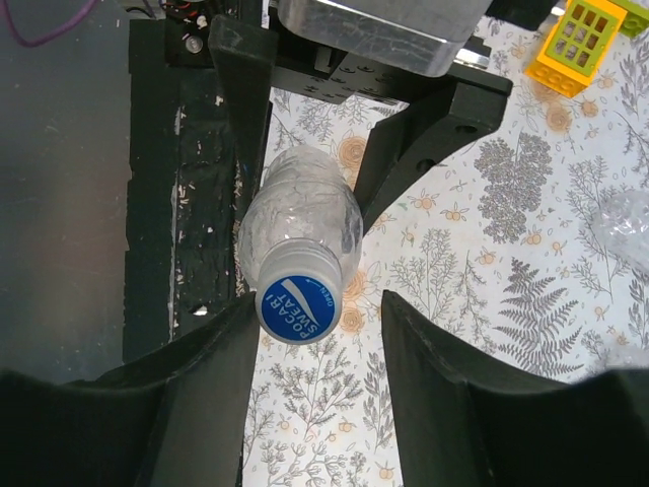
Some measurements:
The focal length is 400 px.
How far forward must the end effector still travel before its fingertips come level with the bottle at pixel x=300, y=232? Reply in plain English.
Answer: About 2.9 centimeters along the axis.
The gripper needs to line up with the blue-and-white label at pixel x=298, y=306; what side-to-side move does that take? Reply in plain English.
Answer: About 0.7 centimeters to the left.
In which direction and by how much should the end effector translate sideways to align with the bottle at pixel x=300, y=232? Reply in plain English.
Answer: 0.9 centimeters to the left, roughly.
